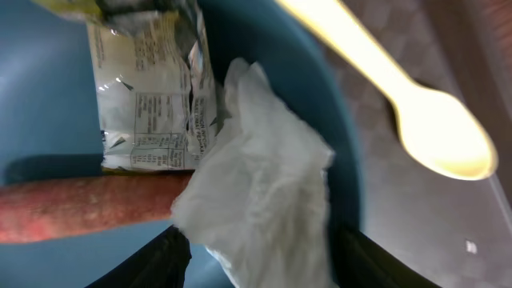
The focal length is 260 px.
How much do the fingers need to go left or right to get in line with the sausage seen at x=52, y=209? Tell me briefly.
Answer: Measured left/right from the fingertips, the sausage seen at x=52, y=209 sits 3.3 in left.
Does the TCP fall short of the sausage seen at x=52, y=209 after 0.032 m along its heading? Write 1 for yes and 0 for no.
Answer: 0
